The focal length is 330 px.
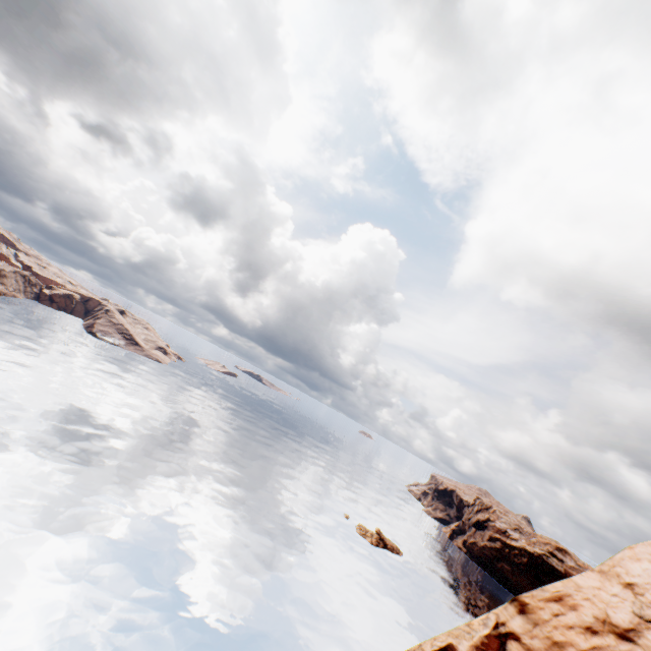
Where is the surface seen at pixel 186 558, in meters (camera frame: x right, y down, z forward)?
(-14.54, 24.45, 34.09)

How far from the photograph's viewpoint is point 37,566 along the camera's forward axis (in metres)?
25.2

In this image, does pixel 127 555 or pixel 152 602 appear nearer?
pixel 152 602

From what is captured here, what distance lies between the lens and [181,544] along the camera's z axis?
3578cm

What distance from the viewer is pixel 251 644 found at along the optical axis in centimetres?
2827

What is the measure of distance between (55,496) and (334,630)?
106ft

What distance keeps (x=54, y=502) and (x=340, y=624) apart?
3300cm

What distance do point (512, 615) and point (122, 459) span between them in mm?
54412

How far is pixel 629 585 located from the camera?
35.7 m

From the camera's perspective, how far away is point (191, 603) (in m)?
29.1

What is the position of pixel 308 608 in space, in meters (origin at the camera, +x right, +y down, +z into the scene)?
(-1.88, 31.71, 36.44)

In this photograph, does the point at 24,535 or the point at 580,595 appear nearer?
the point at 24,535

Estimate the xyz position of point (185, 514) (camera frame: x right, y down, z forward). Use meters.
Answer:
(-17.86, 24.09, 41.56)

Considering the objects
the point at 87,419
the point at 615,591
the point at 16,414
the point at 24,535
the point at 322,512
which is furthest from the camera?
the point at 322,512

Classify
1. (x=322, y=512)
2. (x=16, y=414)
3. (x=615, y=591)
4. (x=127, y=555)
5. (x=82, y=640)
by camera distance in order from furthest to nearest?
1. (x=322, y=512)
2. (x=16, y=414)
3. (x=615, y=591)
4. (x=127, y=555)
5. (x=82, y=640)

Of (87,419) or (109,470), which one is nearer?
(109,470)

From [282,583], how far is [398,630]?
54.9 feet

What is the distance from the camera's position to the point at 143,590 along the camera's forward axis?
91.7 feet

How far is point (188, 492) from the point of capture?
46844 mm

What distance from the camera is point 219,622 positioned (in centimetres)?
2872

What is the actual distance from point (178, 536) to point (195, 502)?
28.1 feet

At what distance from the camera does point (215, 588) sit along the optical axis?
32.2m

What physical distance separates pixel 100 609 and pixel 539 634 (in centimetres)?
4472
